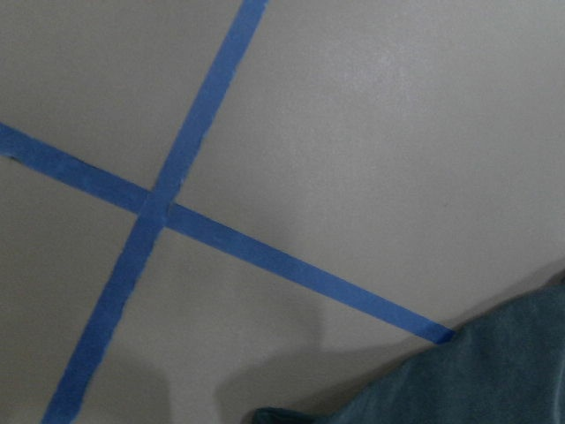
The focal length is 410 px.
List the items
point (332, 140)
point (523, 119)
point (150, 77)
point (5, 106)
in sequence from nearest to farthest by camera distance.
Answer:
point (5, 106)
point (150, 77)
point (332, 140)
point (523, 119)

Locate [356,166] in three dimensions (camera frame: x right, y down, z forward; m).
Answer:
(0.035, -0.023, 0.199)

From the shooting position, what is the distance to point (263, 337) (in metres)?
0.173

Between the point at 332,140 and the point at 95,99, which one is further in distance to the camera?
the point at 332,140

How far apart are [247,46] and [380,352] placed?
154 millimetres

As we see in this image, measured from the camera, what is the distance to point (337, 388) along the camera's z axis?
0.187 meters

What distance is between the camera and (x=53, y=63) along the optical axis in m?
0.145

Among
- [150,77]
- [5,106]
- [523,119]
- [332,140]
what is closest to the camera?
[5,106]

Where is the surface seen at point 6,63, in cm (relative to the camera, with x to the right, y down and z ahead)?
(-9.4, -5.1, 13.8)

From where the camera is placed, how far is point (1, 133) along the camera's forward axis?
13.7cm

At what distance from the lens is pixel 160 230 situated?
158mm

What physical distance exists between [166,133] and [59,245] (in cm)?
5.6

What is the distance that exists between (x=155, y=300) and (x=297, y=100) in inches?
4.14

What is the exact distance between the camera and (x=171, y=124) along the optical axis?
161 millimetres

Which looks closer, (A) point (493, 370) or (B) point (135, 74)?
(B) point (135, 74)

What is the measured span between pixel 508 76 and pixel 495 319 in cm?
14.7

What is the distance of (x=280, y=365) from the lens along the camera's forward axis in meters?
0.176

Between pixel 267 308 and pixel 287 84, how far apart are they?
99 mm

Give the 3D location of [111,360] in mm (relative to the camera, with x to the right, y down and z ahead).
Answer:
(-62, 53, 148)

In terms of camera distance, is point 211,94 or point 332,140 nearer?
point 211,94

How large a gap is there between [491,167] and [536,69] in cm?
8.3

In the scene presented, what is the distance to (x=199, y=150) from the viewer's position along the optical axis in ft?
0.544

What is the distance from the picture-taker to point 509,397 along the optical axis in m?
0.213
